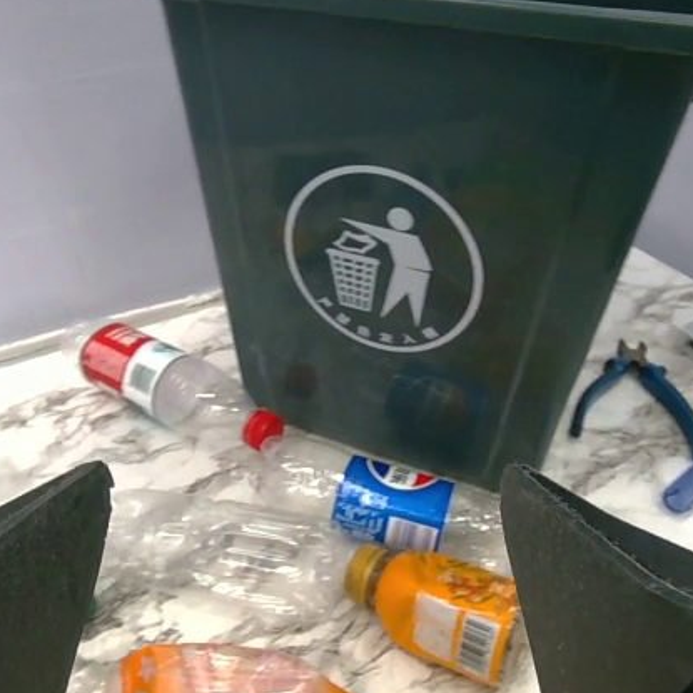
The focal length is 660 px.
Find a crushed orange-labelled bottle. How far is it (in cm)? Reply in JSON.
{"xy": [441, 607], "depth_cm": 38.2}
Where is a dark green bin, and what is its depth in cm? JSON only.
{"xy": [431, 164], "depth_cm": 34.9}
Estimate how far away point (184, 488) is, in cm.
52.5
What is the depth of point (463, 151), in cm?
33.7
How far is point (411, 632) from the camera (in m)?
0.400
